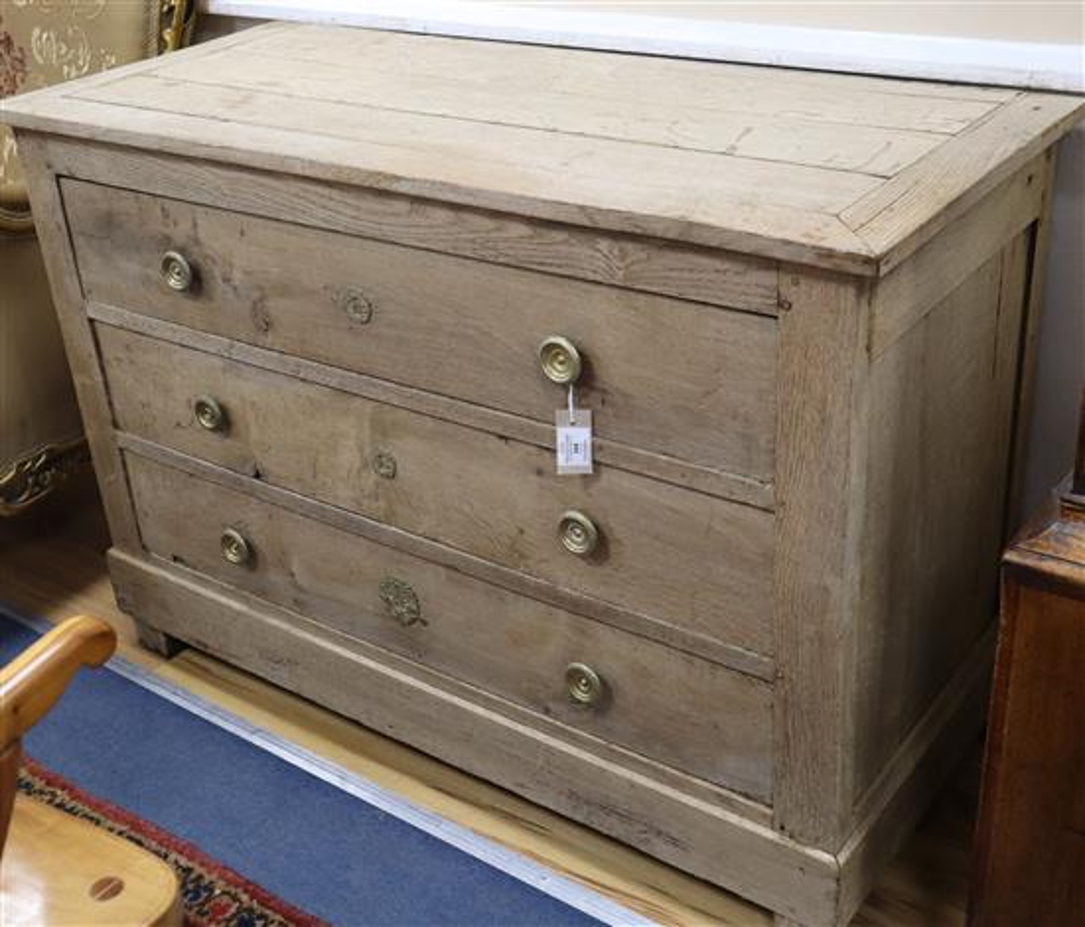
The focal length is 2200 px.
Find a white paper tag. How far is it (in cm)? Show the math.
Position in the image: (575, 440)
Edge pixels: (575, 409), (575, 472)
Apparent size = 472 - 409 = 63 px
Physical size: about 7.7 cm
Distance from the camera = focal length * physical size / apparent size = 2200 * 7.7 / 63 = 268.9 cm
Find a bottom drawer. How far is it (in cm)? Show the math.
Position in the image: (466, 628)
Edge pixels: (135, 498), (768, 752)
Apparent size = sqrt((768 - 135)^2 + (752 - 498)^2) = 682 px
Physical size: about 91.8 cm
Distance from the camera = focal length * physical size / apparent size = 2200 * 91.8 / 682 = 296.1 cm
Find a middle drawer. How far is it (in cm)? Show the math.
Position in the image: (458, 486)
Edge pixels: (109, 367), (766, 592)
Apparent size = sqrt((766 - 109)^2 + (592 - 367)^2) = 694 px
Physical size: about 90.0 cm
Distance from the camera = focal length * physical size / apparent size = 2200 * 90.0 / 694 = 285.3 cm
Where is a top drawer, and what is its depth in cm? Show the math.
Position in the image: (442, 322)
Edge pixels: (75, 233), (774, 405)
Apparent size = sqrt((774 - 75)^2 + (405 - 233)^2) = 720 px
Physical size: about 89.8 cm
Distance from the camera = focal length * physical size / apparent size = 2200 * 89.8 / 720 = 274.4 cm
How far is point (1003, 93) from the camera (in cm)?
277.6
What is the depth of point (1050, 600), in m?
2.405
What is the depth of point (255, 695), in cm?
335.7
